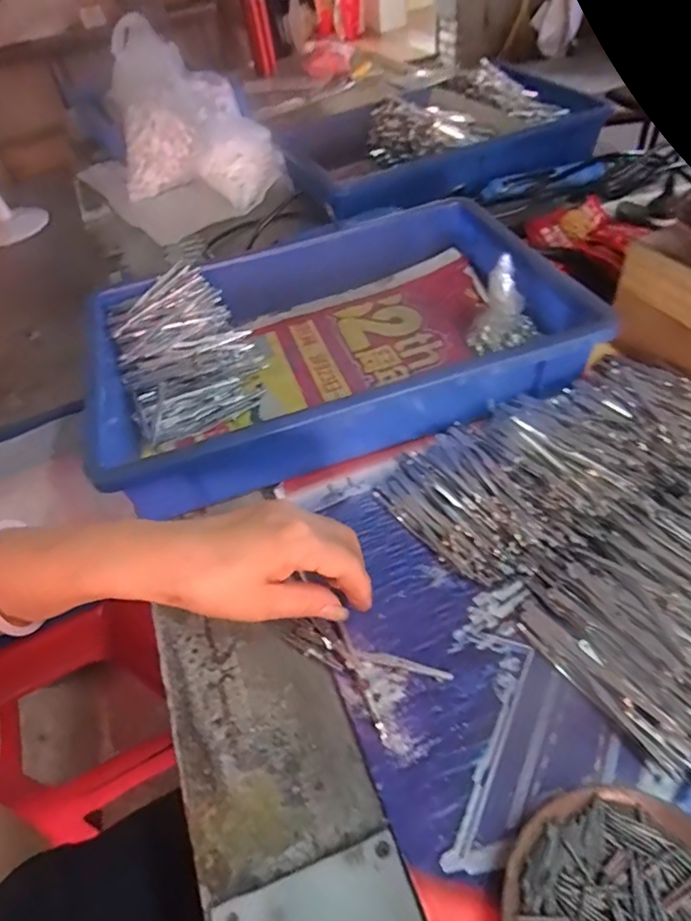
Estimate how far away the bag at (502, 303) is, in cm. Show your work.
Opposite edges: (498, 259), (527, 341)
Actual size ≈ 8.4 cm
Apparent size = √((527 - 498)² + (341 - 259)²) = 87 px
Focal length ≈ 530 px
Distance from the camera = focal length × actual size / apparent size = 530 × 8.4 / 87 = 51.2 cm
